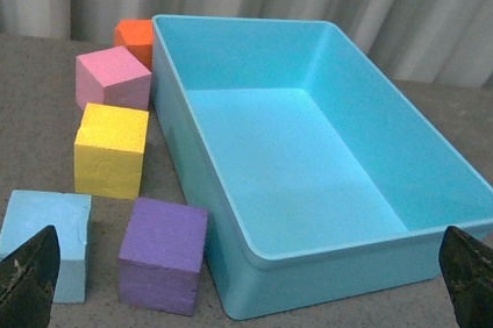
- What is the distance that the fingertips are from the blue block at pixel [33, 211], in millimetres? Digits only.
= 269
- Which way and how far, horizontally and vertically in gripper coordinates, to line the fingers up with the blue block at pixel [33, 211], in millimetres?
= left: 131 and down: 145
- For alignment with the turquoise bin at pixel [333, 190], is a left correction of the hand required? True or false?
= false
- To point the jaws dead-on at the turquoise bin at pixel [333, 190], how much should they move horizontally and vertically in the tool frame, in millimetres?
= right: 130 and down: 229
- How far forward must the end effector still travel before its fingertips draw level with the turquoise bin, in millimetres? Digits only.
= 323
